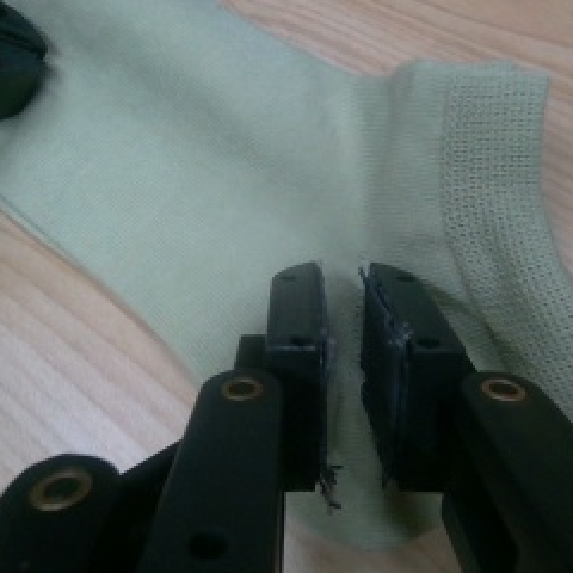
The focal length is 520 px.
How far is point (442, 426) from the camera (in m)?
0.074
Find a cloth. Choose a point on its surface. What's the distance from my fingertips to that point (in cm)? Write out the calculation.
Where the fingertips would meet: pixel (331, 316), depth ~ 11.2 cm
Cloth: pixel (204, 161), depth ~ 13.0 cm
Forward = object depth - fingertip depth = 13.0 - 11.2 = 1.8 cm
Right of the fingertips ~ -3.0 cm
Down from the fingertips ~ -3.8 cm
Straight-line distance = sqrt(forward**2 + right**2 + down**2) = sqrt(1.8**2 + (-3.0)**2 + (-3.8)**2) = 5.2 cm
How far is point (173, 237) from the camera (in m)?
0.125
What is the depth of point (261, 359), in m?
0.080
